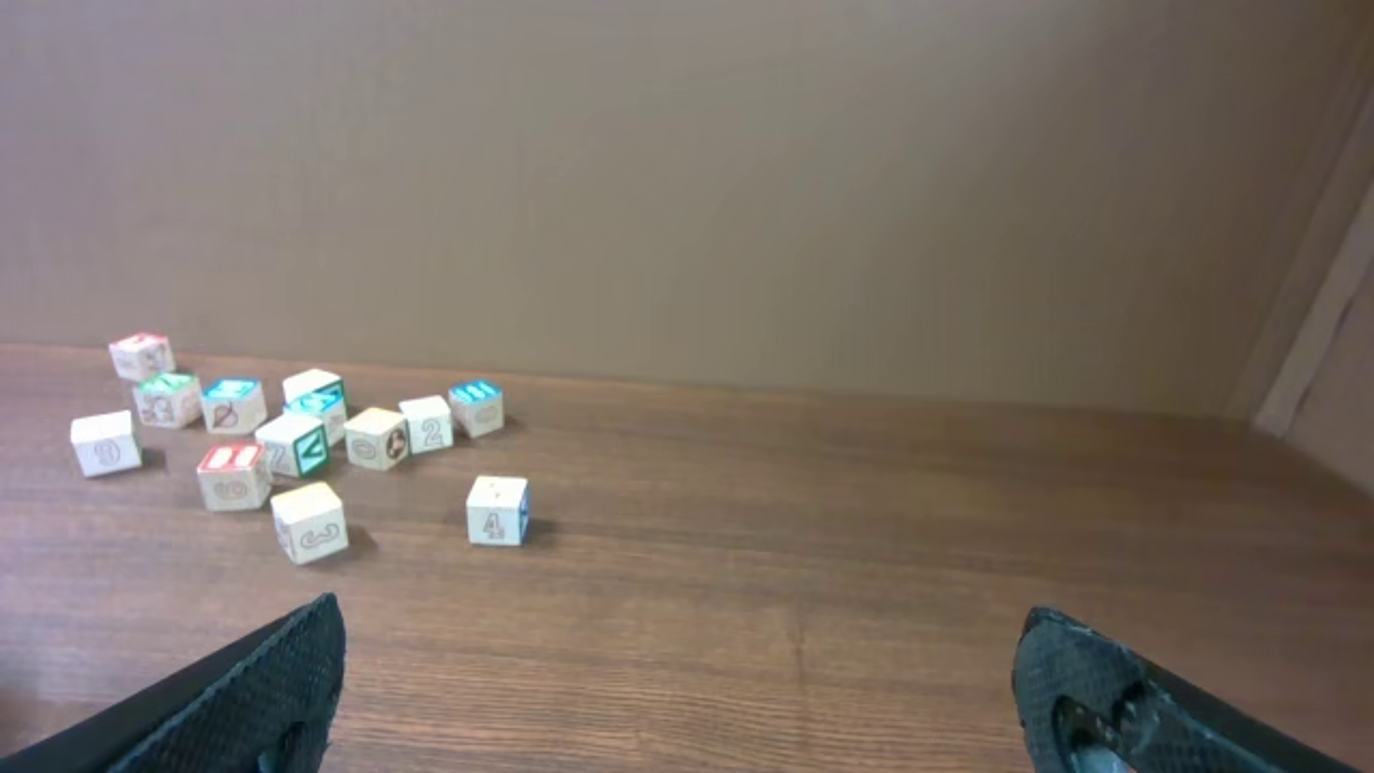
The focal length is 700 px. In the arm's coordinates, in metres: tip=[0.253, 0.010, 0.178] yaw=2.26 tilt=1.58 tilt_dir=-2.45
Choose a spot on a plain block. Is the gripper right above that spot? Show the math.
Plain block: at (499, 497)
Where the gripper would land: below the image
Offset right in the image ≈ -0.096 m
Offset up in the image ≈ 0.268 m
Image right, in the arm's axes = (cos(yaw), sin(yaw)) = (cos(2.26), sin(2.26)) = (-0.636, 0.772)
Image up, in the arm's axes = (-sin(yaw), cos(yaw)) = (-0.772, -0.636)
Move = offset right × image right + offset up × image up = -0.096 × (-0.636, 0.772) + 0.268 × (-0.772, -0.636) = (-0.146, -0.245) m
Target = tip + move = (0.253, 0.010) + (-0.146, -0.245) = (0.107, -0.235) m
Length of the move = √((-0.146)² + (-0.245)²) = 0.285 m
Lined up (within 0.02 m)? 0.285 ≥ 0.02, so no
